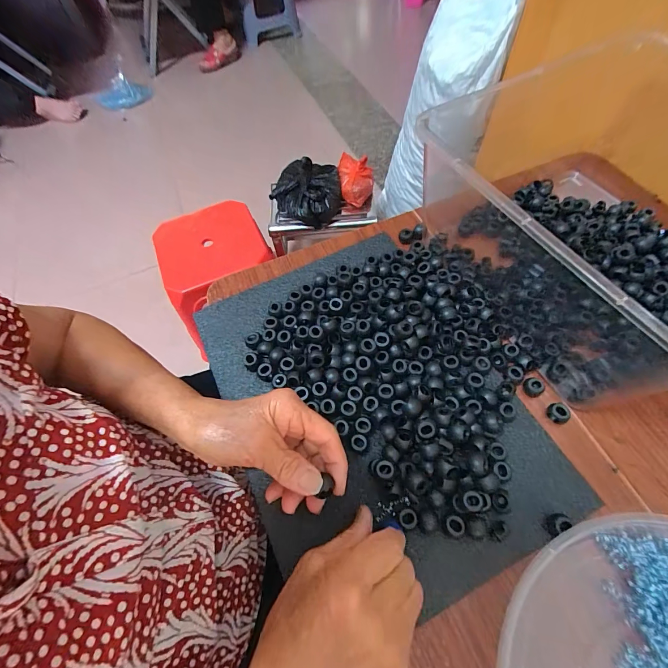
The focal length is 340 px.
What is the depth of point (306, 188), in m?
0.85
